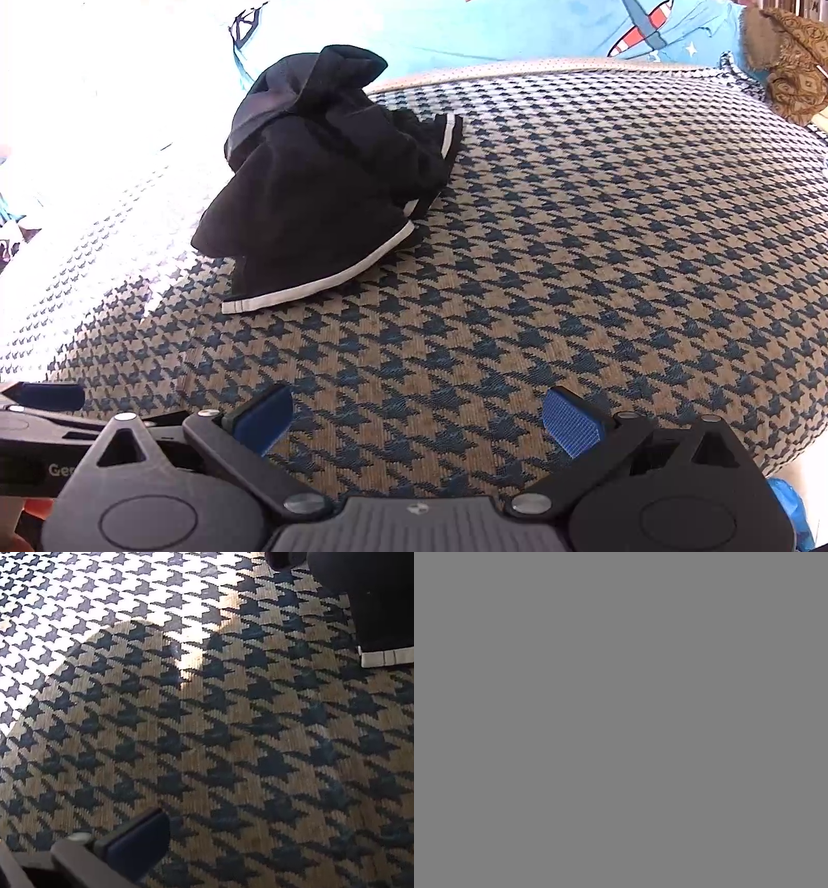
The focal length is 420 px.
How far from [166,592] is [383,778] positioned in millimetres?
186

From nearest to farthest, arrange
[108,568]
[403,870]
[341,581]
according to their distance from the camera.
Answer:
1. [403,870]
2. [341,581]
3. [108,568]

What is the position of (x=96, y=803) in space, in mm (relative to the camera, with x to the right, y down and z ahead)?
(-57, 41, 202)

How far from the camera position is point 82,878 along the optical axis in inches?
3.15

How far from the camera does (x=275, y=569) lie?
0.256 m

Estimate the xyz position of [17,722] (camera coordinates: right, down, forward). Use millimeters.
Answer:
(-123, 2, 248)

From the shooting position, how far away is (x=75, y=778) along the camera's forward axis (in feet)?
0.699

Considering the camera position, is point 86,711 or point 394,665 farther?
point 86,711

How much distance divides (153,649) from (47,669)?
0.264 ft

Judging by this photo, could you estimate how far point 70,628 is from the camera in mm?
283

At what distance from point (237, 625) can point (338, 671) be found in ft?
0.225

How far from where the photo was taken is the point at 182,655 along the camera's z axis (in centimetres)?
23.7

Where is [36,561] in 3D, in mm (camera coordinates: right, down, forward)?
(-169, -144, 350)

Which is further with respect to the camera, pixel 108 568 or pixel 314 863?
pixel 108 568

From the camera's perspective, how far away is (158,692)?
8.93 inches

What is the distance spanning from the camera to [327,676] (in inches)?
7.99

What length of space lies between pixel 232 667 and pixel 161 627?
60 mm

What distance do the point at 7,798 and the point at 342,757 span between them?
0.185 metres

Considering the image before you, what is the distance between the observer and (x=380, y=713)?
184mm

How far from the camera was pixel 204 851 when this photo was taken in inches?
6.84

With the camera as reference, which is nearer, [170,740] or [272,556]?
[170,740]

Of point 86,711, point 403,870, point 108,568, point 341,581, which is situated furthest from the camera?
point 108,568
